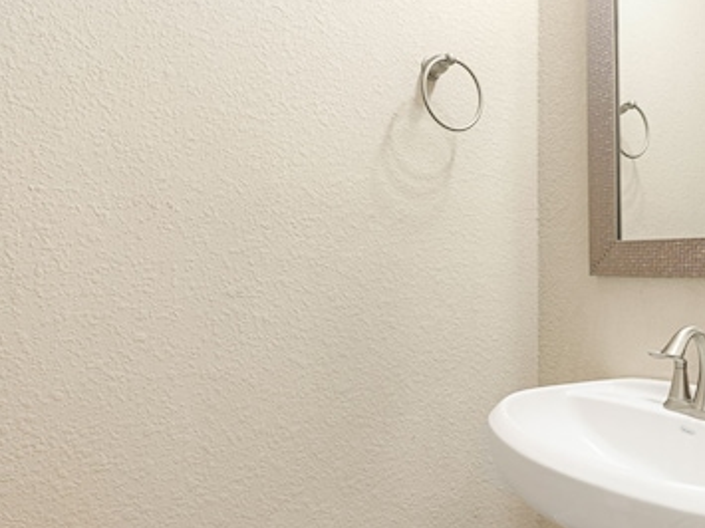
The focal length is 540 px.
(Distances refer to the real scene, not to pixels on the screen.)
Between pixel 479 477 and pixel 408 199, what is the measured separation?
0.62m

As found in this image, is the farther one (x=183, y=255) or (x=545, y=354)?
(x=545, y=354)

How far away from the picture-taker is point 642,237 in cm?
97

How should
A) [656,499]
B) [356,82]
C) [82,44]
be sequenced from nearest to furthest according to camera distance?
[656,499] → [82,44] → [356,82]

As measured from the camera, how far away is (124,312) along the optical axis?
87 centimetres

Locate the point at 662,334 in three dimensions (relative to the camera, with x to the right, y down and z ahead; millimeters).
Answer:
(582, 134, 924)

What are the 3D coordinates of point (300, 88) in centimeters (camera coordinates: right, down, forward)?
(-8, -31, 98)

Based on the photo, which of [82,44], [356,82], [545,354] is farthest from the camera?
[545,354]

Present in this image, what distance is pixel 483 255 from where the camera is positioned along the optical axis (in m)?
1.15

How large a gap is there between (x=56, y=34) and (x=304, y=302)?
520 mm

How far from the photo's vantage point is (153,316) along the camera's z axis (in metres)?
0.89

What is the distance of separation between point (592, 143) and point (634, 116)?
0.32 ft

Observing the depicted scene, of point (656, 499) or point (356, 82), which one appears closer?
point (656, 499)

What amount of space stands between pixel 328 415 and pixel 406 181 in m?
0.46

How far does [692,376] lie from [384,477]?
607 mm

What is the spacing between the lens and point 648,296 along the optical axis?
95cm

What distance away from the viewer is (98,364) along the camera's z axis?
0.86 meters

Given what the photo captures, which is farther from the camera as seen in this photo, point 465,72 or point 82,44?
point 465,72

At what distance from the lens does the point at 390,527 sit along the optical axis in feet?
3.49

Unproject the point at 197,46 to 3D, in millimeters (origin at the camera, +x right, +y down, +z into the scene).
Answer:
(-230, -340, 904)

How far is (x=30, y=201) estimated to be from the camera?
824 mm

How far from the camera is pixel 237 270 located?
0.94m

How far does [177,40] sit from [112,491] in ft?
2.21
